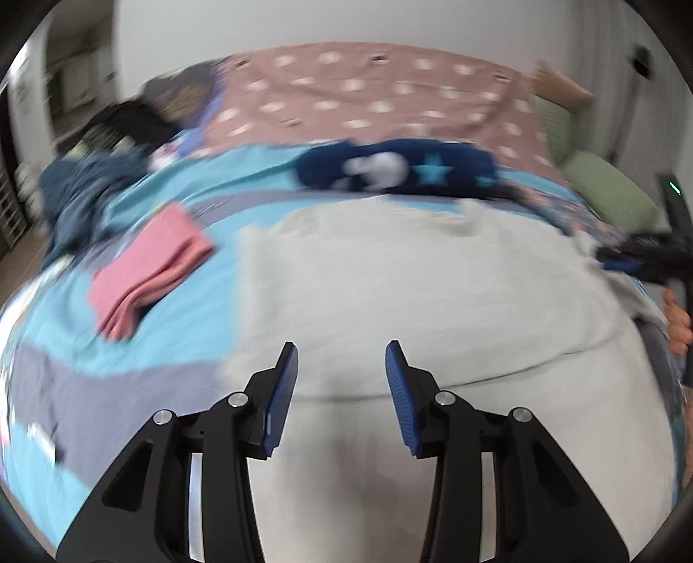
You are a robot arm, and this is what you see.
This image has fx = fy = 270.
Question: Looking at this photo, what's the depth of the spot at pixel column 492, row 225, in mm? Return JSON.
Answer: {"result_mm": 294}

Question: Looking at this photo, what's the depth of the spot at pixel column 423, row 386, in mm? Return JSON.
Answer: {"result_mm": 86}

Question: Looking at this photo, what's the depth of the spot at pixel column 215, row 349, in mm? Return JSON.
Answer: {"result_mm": 191}

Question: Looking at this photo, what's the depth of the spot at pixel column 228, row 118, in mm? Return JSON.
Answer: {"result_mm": 809}

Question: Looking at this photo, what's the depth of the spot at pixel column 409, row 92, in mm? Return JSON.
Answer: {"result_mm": 850}

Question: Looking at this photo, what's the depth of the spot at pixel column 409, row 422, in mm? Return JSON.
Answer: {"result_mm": 75}

